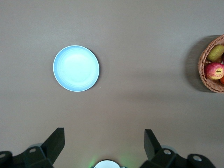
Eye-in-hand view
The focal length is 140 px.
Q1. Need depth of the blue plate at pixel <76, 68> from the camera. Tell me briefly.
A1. It's roughly 0.600 metres from the lens.

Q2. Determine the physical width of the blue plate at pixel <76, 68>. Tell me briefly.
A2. My estimate is 0.201 metres.

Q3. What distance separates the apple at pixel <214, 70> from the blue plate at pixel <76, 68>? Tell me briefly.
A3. Just about 0.569 metres.

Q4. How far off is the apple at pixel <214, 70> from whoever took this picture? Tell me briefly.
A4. That's 0.534 metres.

